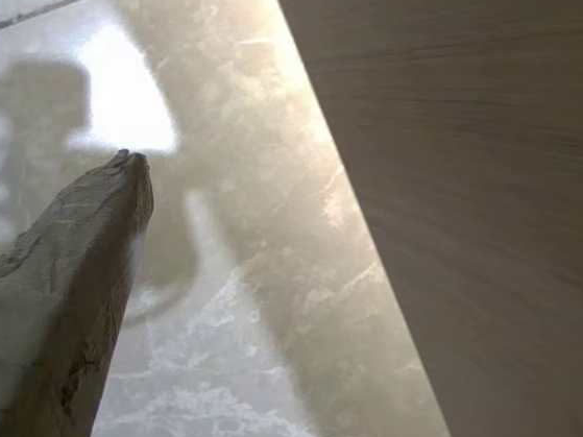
(1) What's the distance from my viewpoint to pixel (203, 223)?
Solution: about 59.2 centimetres
(2) For the log: distance between pixel (95, 219) and pixel (538, 403)?
Solution: about 22.9 centimetres
(3) What's the depth of pixel (319, 309) in this frame?
Solution: about 63.3 centimetres
(4) In this picture, how far from the camera is pixel (436, 103)?
Solution: about 23.6 centimetres
(5) Which is nearer in depth, pixel (95, 219) or pixel (368, 324)?
Solution: pixel (95, 219)
(6) how far pixel (203, 223) from pixel (563, 129)
Solution: about 44.4 centimetres
(7) Pixel (538, 403) is how far from the camera?
Solution: about 27.2 centimetres
(8) Give me the depth of pixel (563, 129).
Solution: about 17.3 centimetres
